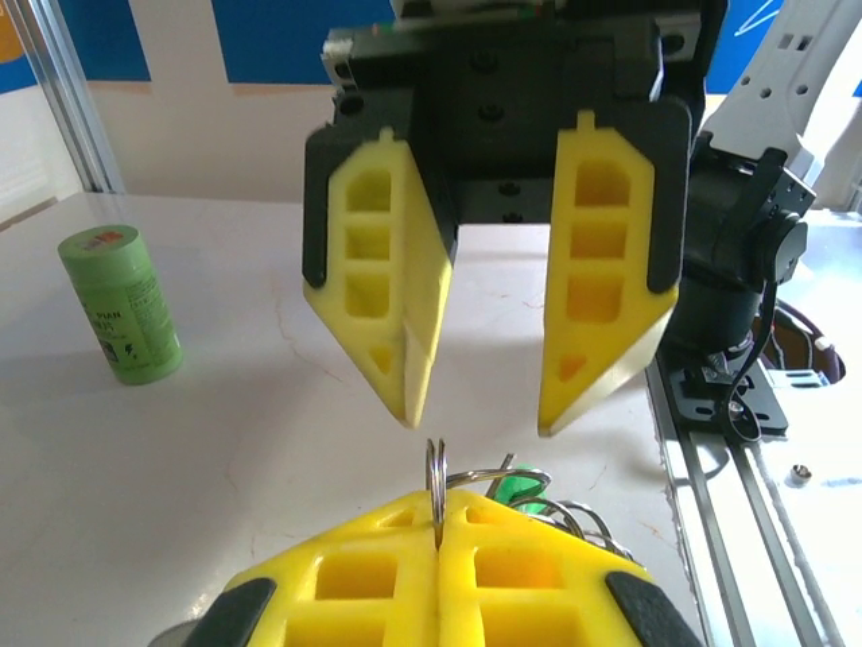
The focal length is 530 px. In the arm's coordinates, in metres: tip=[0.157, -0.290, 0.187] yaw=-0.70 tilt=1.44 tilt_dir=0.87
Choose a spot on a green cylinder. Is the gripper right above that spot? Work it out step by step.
Green cylinder: pixel (105, 259)
Spot straight below the gripper: below the image
Gap right in the image ≈ -0.213 m
Gap up in the image ≈ 0.243 m
Image right, in the arm's axes = (cos(yaw), sin(yaw)) = (cos(-0.70), sin(-0.70)) = (0.765, -0.644)
Image up, in the arm's axes = (-sin(yaw), cos(yaw)) = (0.644, 0.765)
Move = gap right × image right + gap up × image up = -0.213 × (0.765, -0.644) + 0.243 × (0.644, 0.765) = (-0.006, 0.323) m
Goal = tip + move = (0.157, -0.290) + (-0.006, 0.323) = (0.151, 0.033) m
Length of the move = √((-0.006)² + 0.323²) = 0.323 m
Lined up (within 0.02 m)? 0.323 ≥ 0.02, so no
